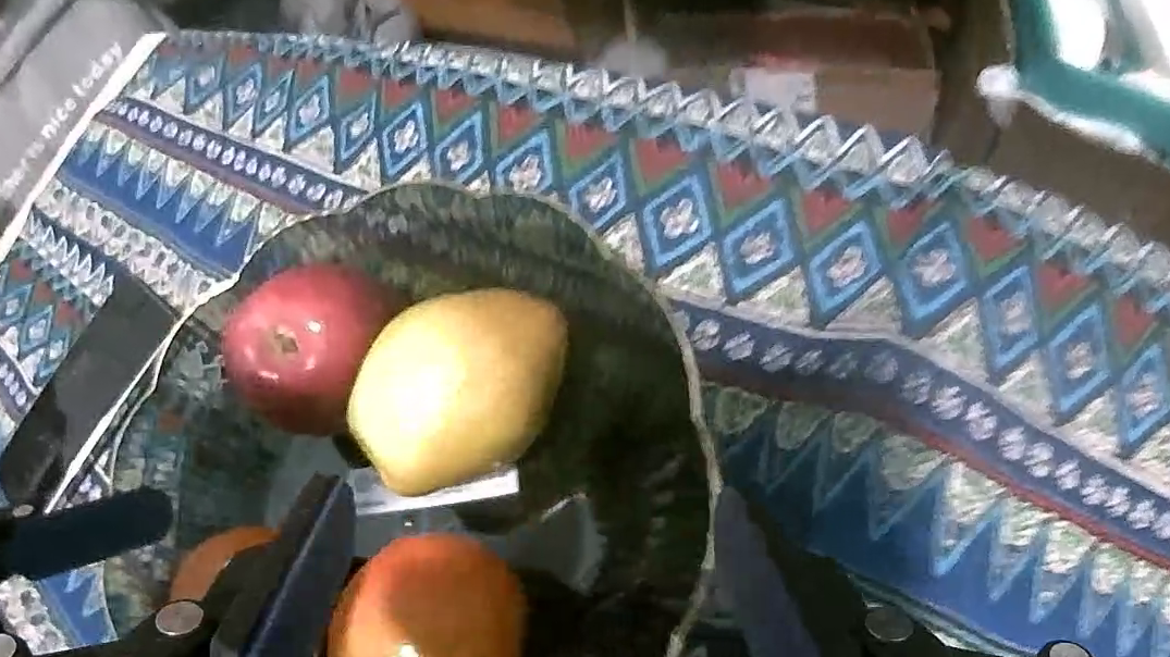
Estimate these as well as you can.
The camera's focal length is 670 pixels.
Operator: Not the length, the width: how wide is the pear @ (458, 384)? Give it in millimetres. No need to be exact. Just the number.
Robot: 73
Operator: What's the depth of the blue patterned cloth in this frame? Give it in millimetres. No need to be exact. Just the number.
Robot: 177
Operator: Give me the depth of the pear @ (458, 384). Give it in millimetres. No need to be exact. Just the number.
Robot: 201
